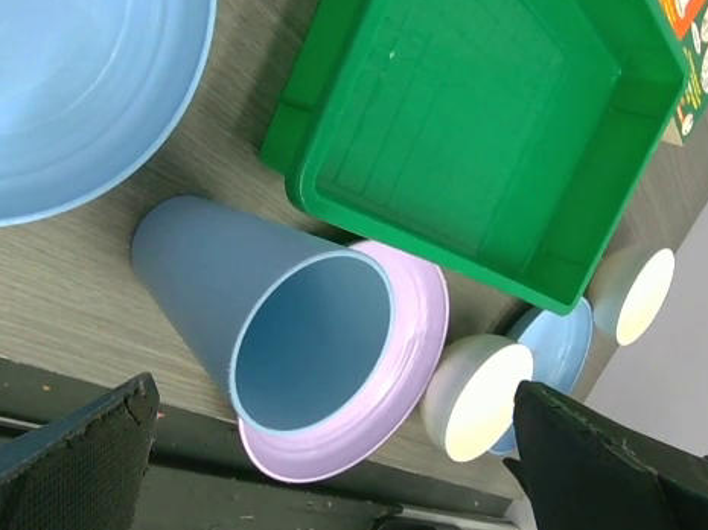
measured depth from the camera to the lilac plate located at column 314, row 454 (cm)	47.2
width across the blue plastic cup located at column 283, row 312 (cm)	7.6
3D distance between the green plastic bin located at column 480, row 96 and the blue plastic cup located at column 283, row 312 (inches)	9.7
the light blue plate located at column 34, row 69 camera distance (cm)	25.4
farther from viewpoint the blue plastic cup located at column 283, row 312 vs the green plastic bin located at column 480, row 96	green plastic bin
